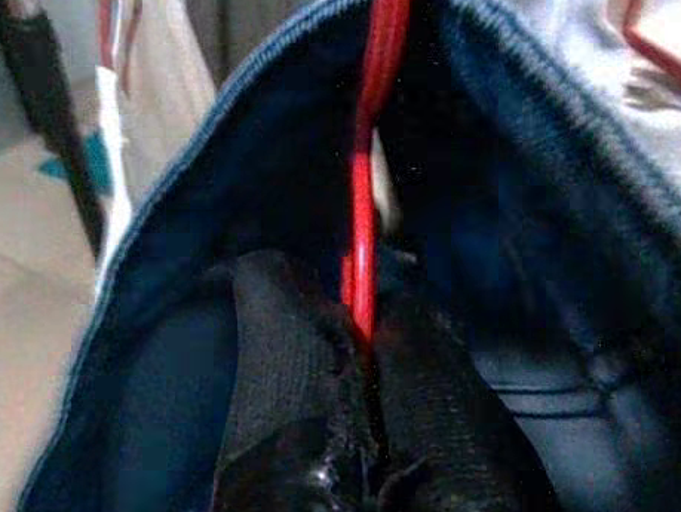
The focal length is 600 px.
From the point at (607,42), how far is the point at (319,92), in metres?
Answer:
The real-world distance between the point at (607,42) and the point at (319,92) is approximately 0.205 m.
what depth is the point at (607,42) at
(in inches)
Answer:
Seen from the camera, the point at (607,42) lies at a depth of 9.9 in.
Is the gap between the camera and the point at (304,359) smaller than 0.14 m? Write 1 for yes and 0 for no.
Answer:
1
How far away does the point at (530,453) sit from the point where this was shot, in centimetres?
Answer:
The estimated depth of the point at (530,453) from the camera is 6.1 cm.
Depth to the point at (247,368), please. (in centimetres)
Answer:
The point at (247,368) sits 6.8 cm from the camera.
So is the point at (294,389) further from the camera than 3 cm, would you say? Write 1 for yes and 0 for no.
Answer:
1
